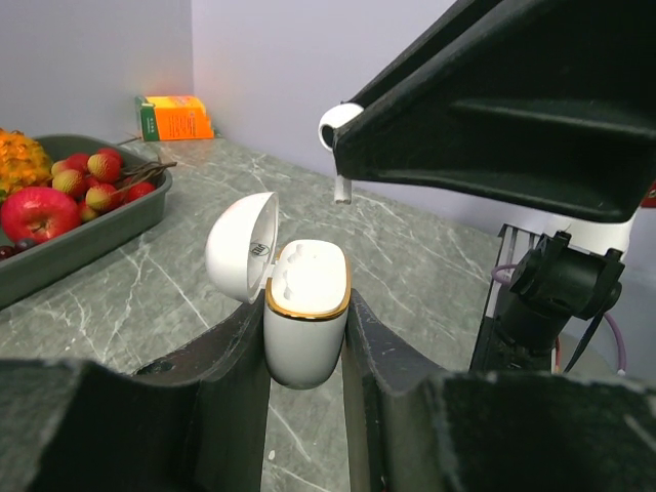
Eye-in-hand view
Estimate depth: point x=304, y=221.
A) 64 cm
B) 131 cm
Answer: A)
Compute the depth of point x=247, y=379 in camera coordinates.
A) 14 cm
B) 9 cm
C) 6 cm
Answer: B)
What depth does the camera see point x=97, y=204 at?
A) 105 cm
B) 51 cm
C) 24 cm
Answer: B)
Is point x=192, y=273 less than 35 cm away from where the picture was taken?
A) No
B) Yes
Answer: A)
How far from the camera would you say point x=504, y=453 is?
A) 2 cm
B) 3 cm
C) 5 cm
D) 1 cm
Answer: B)
Determine the distance from point x=97, y=204 to point x=504, y=453.
A) 37 cm
B) 57 cm
Answer: B)
Point x=198, y=74 is how far from the camera?
A) 859 cm
B) 400 cm
C) 87 cm
D) 186 cm
Answer: C)
